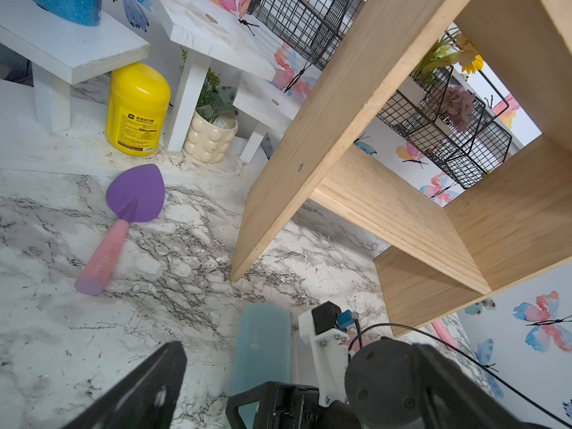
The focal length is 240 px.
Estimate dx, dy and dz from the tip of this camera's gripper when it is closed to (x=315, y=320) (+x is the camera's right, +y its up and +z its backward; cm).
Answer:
(2.7, -5.4, -15.8)

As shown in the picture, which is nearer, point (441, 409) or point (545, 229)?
point (441, 409)

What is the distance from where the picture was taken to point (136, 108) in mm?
344

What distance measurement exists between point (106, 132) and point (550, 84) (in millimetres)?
567

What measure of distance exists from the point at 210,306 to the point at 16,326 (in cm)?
18.5

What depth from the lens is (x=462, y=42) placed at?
35.6 centimetres

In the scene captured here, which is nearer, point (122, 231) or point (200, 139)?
point (122, 231)

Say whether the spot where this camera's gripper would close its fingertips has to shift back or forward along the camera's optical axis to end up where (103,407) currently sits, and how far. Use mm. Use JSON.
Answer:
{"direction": "back", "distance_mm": 30}

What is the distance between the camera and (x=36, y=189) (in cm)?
31.8

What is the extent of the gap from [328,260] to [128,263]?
0.380 meters

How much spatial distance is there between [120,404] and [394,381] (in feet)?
0.443

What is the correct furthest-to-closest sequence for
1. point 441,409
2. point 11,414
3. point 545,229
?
point 545,229 > point 11,414 > point 441,409

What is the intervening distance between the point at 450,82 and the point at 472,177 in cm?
19.4

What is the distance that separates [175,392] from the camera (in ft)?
0.309

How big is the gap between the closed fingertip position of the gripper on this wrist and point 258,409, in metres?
0.150

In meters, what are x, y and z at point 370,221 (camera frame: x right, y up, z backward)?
(0.102, -0.008, -0.286)

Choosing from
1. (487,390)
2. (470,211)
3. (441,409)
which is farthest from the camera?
(487,390)

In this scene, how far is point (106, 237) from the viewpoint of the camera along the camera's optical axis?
309 mm

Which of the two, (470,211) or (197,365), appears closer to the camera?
(197,365)

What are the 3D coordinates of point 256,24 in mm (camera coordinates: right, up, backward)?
(-57, 349, -481)

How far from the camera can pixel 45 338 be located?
243mm

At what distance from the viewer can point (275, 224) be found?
0.295 meters

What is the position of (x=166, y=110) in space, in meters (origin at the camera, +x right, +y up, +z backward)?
(-0.180, 0.147, -0.375)

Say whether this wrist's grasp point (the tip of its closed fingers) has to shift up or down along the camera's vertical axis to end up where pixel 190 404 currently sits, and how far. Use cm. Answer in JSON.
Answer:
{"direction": "down", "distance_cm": 14.6}

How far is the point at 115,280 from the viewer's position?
304 mm

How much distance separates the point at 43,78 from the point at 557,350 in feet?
3.648

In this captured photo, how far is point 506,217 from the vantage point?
40.9 centimetres
